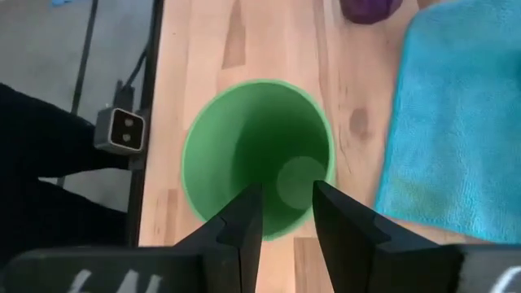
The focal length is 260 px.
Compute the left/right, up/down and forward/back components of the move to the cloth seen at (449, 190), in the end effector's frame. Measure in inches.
right: 5; down: 2; forward: 3
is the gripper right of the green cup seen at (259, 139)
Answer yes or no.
Yes
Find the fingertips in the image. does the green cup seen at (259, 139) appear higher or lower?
Higher
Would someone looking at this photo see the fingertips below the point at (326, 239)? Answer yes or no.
No
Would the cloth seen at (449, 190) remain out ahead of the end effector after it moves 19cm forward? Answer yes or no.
No
